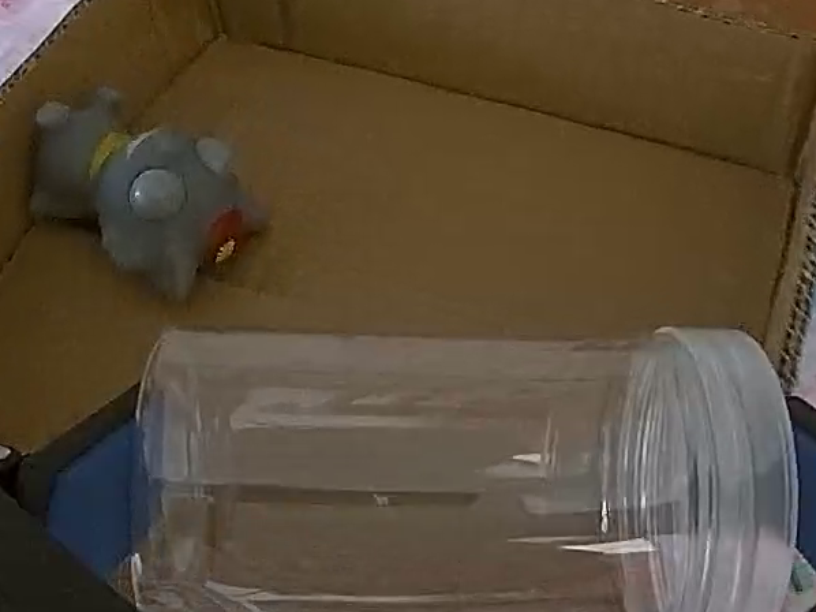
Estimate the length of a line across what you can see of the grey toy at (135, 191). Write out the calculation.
Real span ≈ 4.2 cm
Opposite edges: (103, 245), (174, 130)
Apparent span = √((174 − 103)² + (245 − 130)²) = 135 px
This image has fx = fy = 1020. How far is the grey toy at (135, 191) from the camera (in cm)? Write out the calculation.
Depth = focal length × real span / apparent span = 1020 × 4.2 / 135 = 31.7 cm
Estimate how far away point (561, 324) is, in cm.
31.8
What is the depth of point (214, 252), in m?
0.312
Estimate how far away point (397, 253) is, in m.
0.337
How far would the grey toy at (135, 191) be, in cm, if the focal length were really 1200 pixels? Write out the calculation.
Depth = focal length × real span / apparent span = 1200 × 4.2 / 135 = 37.3 cm
